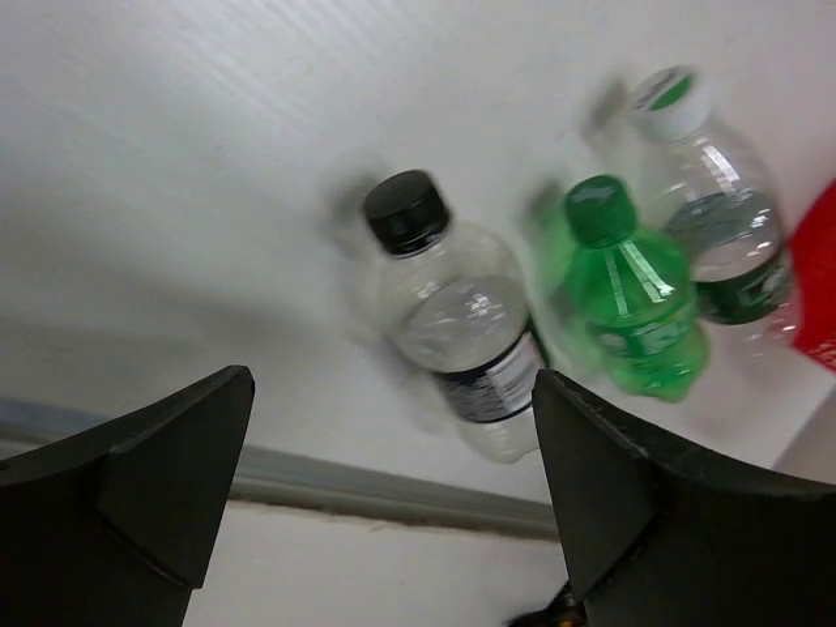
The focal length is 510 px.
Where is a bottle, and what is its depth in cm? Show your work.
Position in the image: (631, 290)
Opposite edges: (583, 314), (687, 263)
Apparent span = sqrt((687 - 583)**2 + (314 - 263)**2) = 116 px
Real span ~ 5.6 cm
Depth = focal length * real span / apparent span = 510 * 5.6 / 116 = 24.6 cm
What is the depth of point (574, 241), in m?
0.247
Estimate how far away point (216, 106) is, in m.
0.168
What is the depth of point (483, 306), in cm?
20.6
